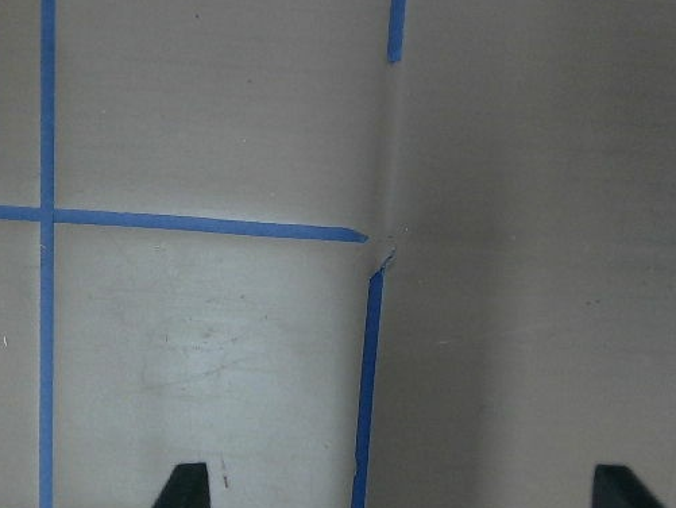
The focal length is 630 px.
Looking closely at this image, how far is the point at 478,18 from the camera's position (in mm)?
431

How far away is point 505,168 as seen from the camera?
0.440 metres

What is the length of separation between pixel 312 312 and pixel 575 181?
0.207m

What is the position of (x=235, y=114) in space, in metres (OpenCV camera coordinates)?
(-0.071, -0.096, 0.436)

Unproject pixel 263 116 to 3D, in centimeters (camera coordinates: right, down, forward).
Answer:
(-5.1, -9.4, 43.6)

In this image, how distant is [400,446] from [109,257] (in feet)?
0.823

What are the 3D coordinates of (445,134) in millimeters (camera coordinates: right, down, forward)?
(75, -83, 438)

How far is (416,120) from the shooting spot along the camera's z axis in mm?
437

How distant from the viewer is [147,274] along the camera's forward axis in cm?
44.6

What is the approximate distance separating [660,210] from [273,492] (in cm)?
34.6

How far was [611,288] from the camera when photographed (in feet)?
1.471

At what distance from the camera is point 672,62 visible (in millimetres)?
434

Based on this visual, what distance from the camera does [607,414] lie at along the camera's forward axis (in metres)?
0.457

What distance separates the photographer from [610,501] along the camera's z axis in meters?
0.134

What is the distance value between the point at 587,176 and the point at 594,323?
105mm

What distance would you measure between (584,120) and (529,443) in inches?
9.24

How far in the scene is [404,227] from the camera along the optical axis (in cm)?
44.3

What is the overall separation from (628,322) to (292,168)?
0.265 meters
